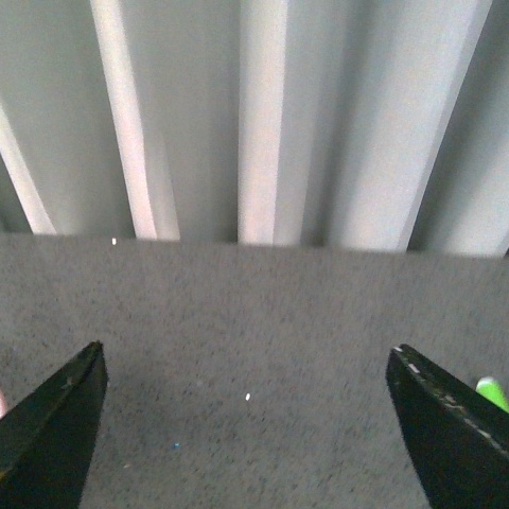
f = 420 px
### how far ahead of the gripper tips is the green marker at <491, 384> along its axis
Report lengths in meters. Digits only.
0.191

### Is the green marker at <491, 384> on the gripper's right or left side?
right

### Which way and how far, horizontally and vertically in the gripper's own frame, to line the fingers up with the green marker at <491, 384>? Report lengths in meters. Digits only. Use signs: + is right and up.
[0.245, -0.212]

